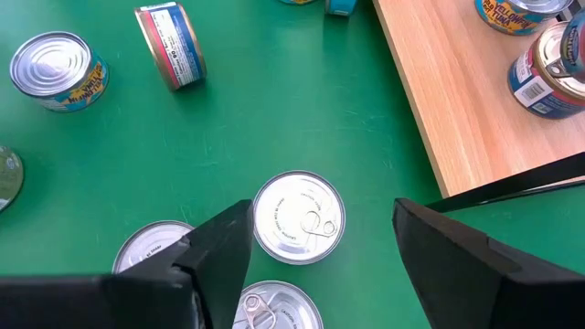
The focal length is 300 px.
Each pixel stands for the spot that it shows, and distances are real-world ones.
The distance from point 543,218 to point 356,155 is 20.4 centimeters.
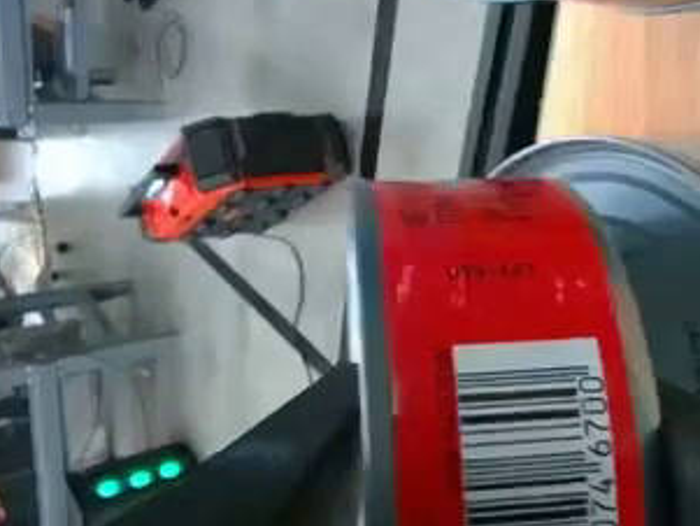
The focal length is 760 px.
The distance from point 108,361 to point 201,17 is 135.3 centimeters.
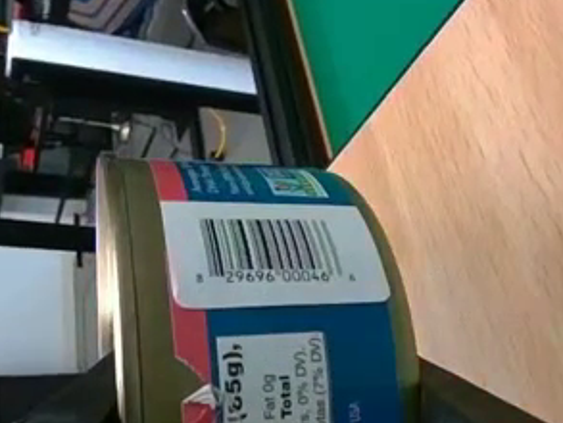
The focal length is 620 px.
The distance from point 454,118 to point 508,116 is 1.6 centimeters.
